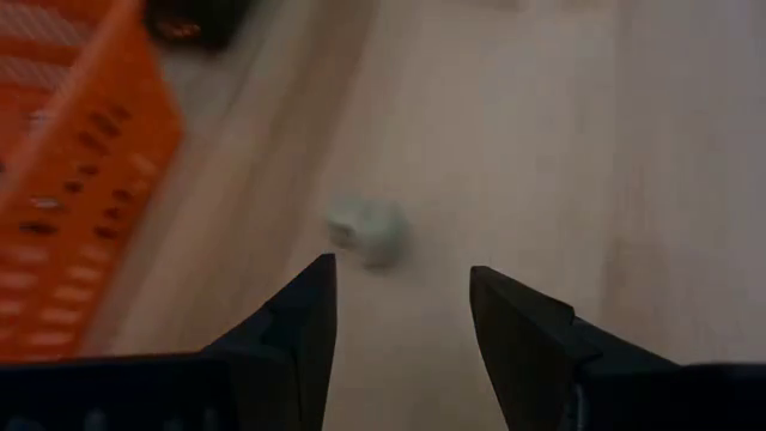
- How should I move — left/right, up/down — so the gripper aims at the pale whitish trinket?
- Left 1.6 cm, then up 0.4 cm
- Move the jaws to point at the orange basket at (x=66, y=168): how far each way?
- Left 10.0 cm, then up 3.2 cm
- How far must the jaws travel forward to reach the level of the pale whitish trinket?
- 3.4 cm
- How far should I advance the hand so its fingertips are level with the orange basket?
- 0.9 cm
